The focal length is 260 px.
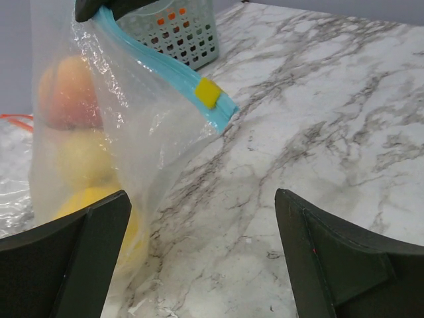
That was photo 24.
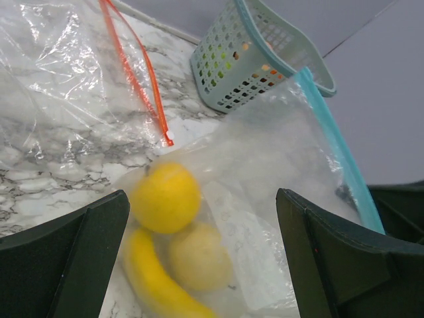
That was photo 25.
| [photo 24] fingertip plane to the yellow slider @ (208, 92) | 0.9 in |
